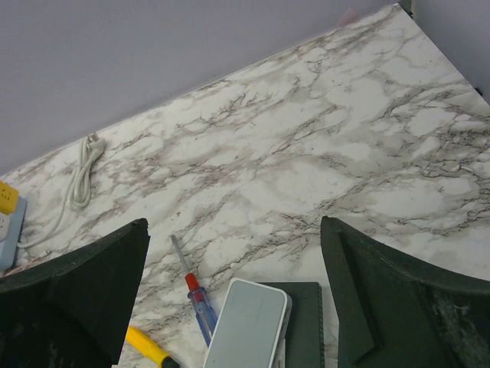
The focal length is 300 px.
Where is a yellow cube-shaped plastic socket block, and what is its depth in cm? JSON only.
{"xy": [9, 195], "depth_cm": 61.4}
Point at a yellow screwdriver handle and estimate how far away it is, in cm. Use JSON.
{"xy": [140, 341], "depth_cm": 37.7}
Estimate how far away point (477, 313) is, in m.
0.05
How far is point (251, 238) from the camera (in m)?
0.41
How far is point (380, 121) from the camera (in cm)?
42.9
